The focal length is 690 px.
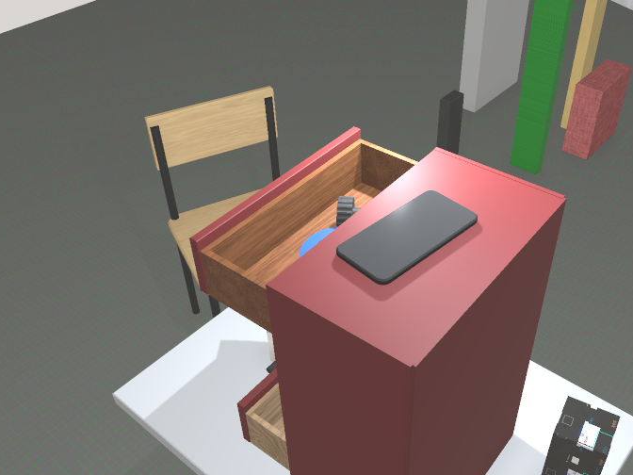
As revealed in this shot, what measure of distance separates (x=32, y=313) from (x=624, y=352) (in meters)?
2.220

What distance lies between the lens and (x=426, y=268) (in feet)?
2.392

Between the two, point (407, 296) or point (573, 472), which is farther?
point (573, 472)

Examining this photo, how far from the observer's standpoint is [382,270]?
2.356 ft

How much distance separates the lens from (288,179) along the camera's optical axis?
0.885 meters

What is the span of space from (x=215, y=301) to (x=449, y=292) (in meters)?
1.543

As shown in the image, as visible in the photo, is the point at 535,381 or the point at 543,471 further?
the point at 535,381

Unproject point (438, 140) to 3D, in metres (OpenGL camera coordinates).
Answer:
(0.462, 0.366, -2.611)

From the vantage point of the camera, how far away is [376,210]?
80.9 centimetres

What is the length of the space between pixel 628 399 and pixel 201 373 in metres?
1.650

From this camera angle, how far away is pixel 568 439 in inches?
35.28

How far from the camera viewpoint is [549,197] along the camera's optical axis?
81.3 cm

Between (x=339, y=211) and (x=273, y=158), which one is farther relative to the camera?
(x=273, y=158)

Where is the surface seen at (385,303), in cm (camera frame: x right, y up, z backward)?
(6.9, -6.6, -69.2)

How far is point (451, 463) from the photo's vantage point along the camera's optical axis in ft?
2.854

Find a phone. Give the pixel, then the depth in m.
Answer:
[406, 237], 0.757 m

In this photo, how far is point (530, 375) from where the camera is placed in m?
1.206

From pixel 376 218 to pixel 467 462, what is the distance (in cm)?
38.2
